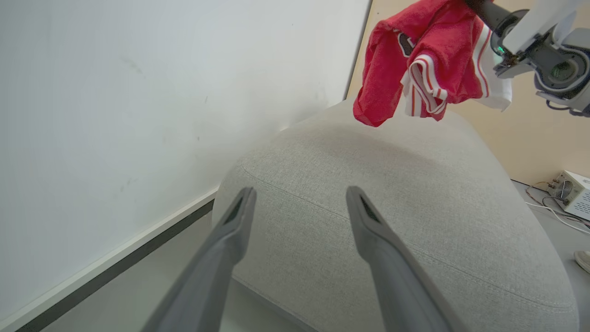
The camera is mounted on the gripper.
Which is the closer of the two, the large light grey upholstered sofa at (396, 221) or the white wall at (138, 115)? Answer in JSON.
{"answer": "large light grey upholstered sofa"}
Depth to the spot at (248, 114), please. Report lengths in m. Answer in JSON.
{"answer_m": 0.736}
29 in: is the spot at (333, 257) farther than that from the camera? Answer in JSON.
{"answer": false}
